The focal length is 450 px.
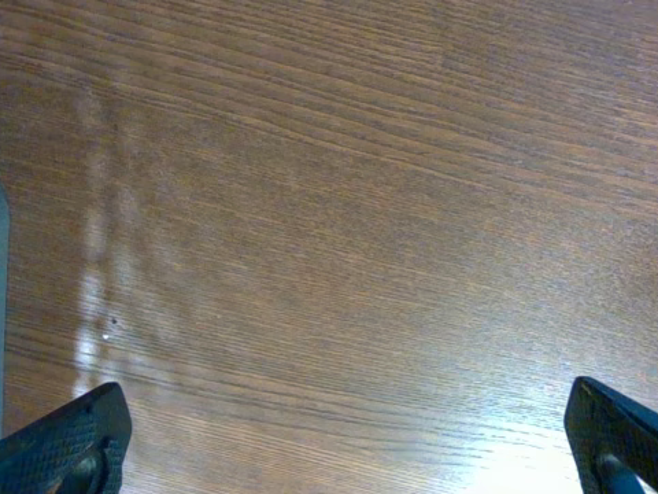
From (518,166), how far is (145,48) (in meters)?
0.202

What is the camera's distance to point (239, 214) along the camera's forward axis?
247 mm

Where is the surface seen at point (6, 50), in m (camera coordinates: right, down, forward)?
(-0.169, -0.103, 0.240)

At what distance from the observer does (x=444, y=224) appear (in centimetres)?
23.6

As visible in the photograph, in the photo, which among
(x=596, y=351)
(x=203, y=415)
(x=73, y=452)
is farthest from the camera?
(x=203, y=415)

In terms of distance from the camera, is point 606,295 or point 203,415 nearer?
point 606,295

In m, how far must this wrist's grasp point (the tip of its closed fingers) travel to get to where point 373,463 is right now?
0.205

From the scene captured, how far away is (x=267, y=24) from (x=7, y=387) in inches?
10.64

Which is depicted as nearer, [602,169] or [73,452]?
[73,452]

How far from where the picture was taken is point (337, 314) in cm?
25.4

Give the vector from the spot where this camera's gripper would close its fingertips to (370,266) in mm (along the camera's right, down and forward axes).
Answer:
(20, -23, 150)

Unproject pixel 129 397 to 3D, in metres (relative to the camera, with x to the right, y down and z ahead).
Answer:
(-0.123, 0.093, 0.279)

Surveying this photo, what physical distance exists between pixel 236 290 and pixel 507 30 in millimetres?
196

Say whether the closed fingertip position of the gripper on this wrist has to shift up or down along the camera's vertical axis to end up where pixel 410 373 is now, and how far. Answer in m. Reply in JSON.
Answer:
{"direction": "down", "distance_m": 0.040}

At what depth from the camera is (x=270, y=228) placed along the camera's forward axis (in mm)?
247

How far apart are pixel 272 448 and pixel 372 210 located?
16.0 cm

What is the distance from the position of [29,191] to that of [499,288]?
26.8 centimetres

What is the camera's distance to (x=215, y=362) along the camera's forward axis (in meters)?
0.268

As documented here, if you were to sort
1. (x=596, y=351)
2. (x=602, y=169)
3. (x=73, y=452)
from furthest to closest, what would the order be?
(x=596, y=351), (x=602, y=169), (x=73, y=452)

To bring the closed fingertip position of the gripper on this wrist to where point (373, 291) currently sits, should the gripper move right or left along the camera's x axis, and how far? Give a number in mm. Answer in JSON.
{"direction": "right", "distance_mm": 22}

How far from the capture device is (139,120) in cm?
24.1

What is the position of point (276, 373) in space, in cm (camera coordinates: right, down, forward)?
(-3.1, 7.5, 26.6)

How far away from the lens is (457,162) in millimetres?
229

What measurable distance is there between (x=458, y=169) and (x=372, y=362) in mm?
119

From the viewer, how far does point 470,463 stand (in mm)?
266

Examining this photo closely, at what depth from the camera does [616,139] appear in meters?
0.218

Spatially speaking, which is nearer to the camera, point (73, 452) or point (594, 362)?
point (73, 452)
